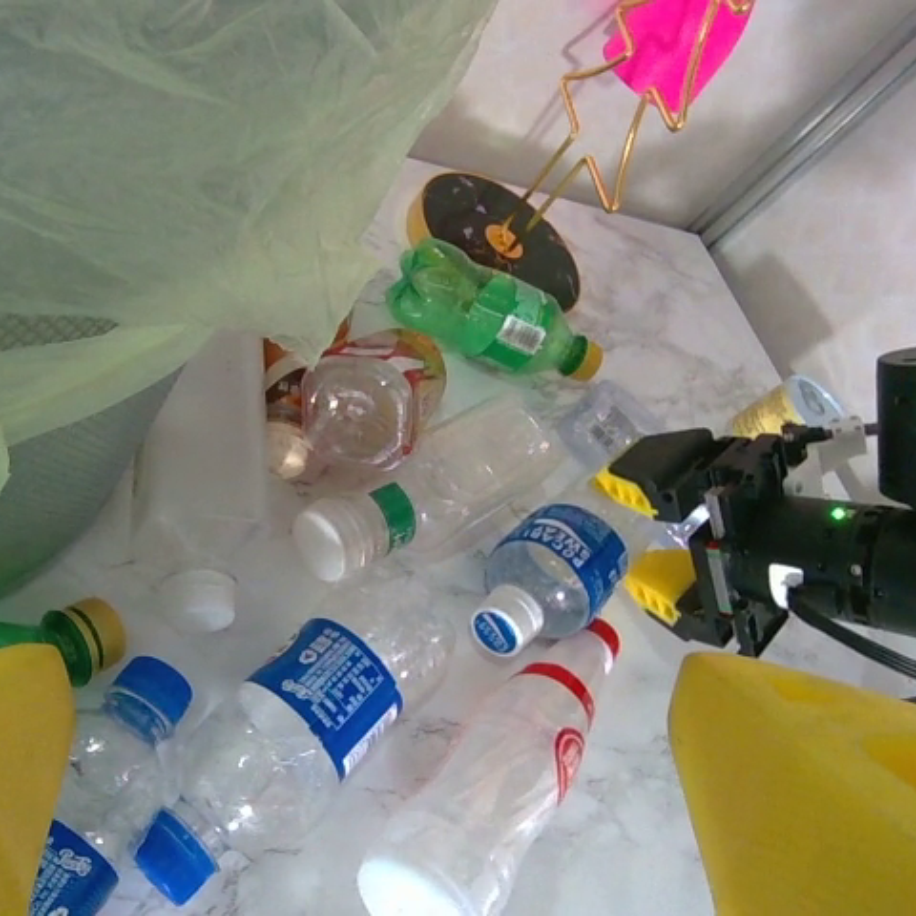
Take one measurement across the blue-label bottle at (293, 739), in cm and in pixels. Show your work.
Physical span ~ 5.3 cm
Edges: (239, 689), (339, 781)
Span in pixels = sqrt((339 - 239)**2 + (781 - 689)**2) = 136 px
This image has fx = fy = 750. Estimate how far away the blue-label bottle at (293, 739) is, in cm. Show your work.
Depth = focal length * physical span / span in pixels = 750 * 5.3 / 136 = 29.2 cm
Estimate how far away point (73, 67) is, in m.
0.08
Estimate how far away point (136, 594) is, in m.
0.34
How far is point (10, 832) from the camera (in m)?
0.08
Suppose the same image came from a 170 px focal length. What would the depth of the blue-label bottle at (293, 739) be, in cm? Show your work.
Depth = focal length * physical span / span in pixels = 170 * 5.3 / 136 = 6.6 cm
